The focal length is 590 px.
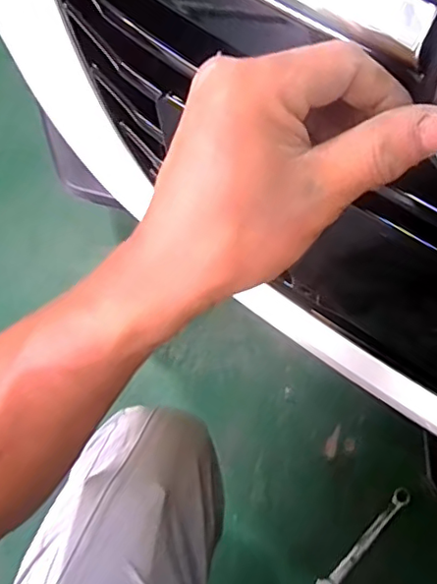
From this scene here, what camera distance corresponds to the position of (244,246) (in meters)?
0.216

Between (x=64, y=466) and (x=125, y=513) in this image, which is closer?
(x=64, y=466)

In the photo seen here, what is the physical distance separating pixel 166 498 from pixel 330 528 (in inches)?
13.78

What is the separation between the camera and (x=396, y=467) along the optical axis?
2.807 feet

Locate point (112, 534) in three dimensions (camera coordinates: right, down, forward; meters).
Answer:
(-0.091, 0.210, 0.556)

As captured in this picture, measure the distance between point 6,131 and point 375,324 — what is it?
85.9 cm

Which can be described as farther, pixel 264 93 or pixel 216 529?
pixel 216 529

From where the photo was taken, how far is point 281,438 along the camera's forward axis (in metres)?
0.894

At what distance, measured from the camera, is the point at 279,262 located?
0.225 m

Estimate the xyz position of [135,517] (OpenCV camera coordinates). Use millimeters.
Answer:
(-73, 201, 567)

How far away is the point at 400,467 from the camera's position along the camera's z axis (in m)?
0.854

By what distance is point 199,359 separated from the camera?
0.967 meters

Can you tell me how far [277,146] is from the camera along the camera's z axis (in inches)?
7.96

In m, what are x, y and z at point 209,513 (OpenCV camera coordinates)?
(-0.007, 0.224, 0.636)

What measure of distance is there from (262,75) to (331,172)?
43 millimetres

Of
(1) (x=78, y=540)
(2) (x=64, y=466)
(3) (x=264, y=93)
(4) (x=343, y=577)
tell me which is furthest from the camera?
(4) (x=343, y=577)

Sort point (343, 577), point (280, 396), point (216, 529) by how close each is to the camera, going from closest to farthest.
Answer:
point (216, 529) < point (343, 577) < point (280, 396)

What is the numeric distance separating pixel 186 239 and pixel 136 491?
0.422 meters

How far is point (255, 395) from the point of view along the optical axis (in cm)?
93.1

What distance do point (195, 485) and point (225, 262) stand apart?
0.457 meters

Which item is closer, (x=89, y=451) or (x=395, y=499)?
(x=89, y=451)

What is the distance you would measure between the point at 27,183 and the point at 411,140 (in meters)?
1.046

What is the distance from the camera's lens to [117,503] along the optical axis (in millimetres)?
573
